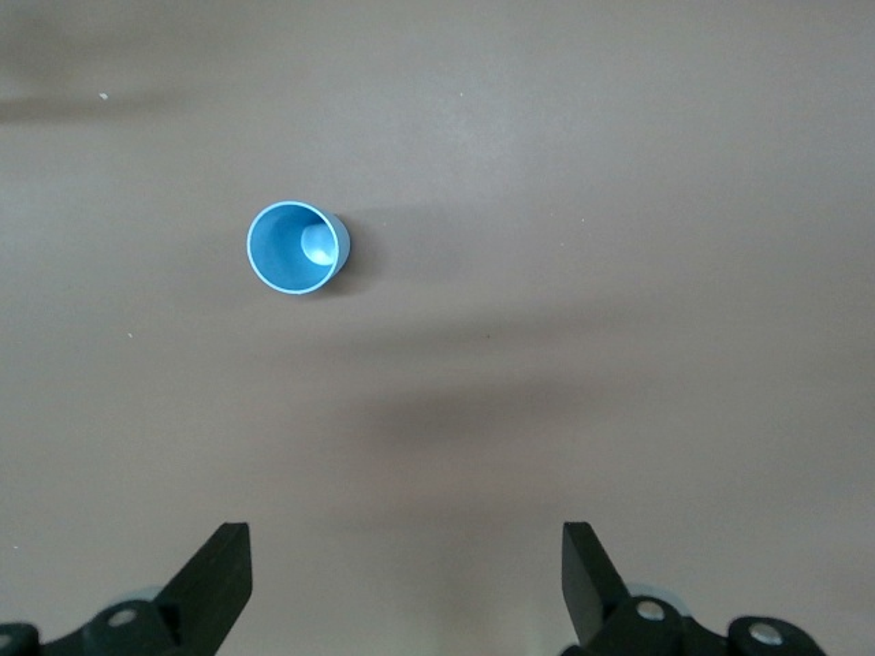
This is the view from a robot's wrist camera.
Along the line the hand is pointing, how far ahead of the fingertips does the blue cup at (x=295, y=242) lie?
Answer: 37.7 centimetres
Please report the left/right offset of the blue cup at (x=295, y=242) from the gripper.
Answer: 13.6 centimetres left
wrist camera: gripper needs up or down to point at the blue cup at (x=295, y=242)?
Answer: up
